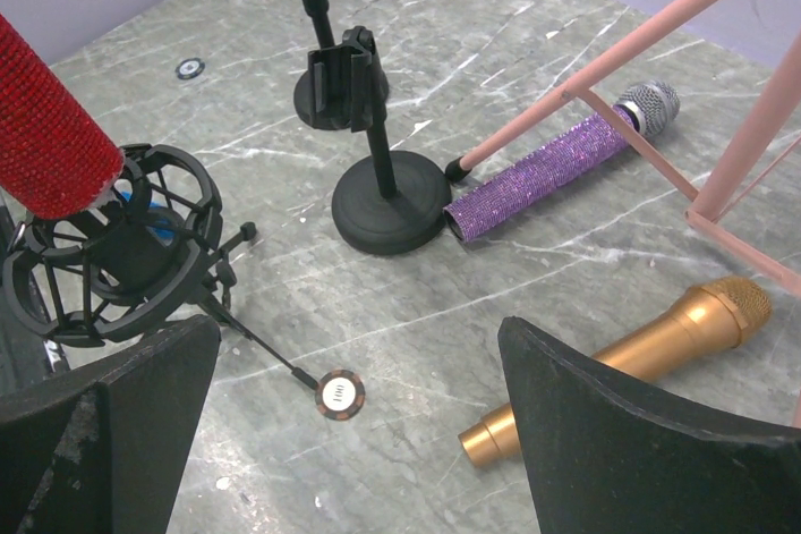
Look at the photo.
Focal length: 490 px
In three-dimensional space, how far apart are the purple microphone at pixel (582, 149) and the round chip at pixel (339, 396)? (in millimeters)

Close to 296 millimeters.

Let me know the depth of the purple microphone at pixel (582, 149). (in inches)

16.9 inches.

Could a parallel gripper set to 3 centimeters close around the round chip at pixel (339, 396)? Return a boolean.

false

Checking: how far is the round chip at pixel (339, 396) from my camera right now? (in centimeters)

38.9 centimeters from the camera.

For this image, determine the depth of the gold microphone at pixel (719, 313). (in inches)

Approximately 13.0 inches.

